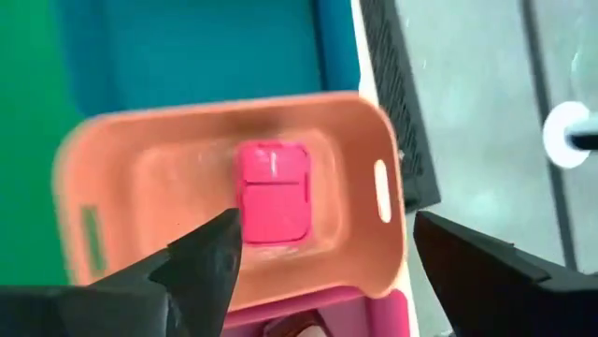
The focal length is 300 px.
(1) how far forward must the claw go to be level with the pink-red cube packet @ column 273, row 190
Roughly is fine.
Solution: 7cm
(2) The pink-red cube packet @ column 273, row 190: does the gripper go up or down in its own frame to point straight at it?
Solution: Down
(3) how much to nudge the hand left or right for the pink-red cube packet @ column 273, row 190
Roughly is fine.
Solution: Left 3cm
